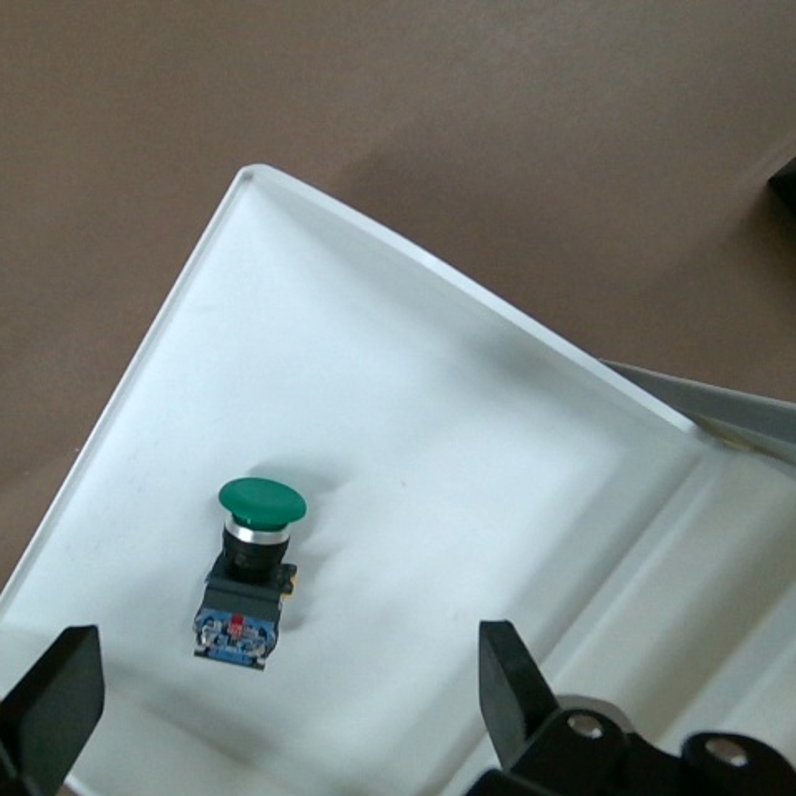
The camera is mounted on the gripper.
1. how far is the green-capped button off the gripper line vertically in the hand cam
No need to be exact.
Up: 2mm.
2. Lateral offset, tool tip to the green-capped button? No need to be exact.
Left: 19mm.
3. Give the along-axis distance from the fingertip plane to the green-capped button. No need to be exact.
113mm.
